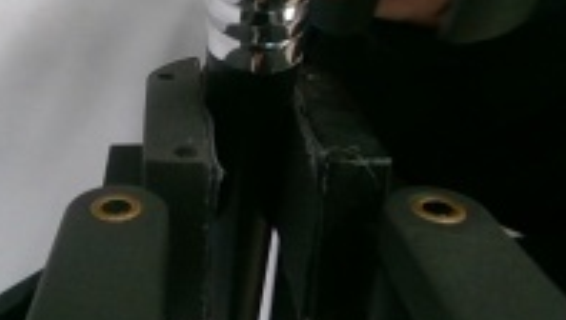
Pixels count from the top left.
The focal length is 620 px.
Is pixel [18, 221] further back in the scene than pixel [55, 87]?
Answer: No.
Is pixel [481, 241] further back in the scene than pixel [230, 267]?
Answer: No.
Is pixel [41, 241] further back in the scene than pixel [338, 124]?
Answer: Yes.
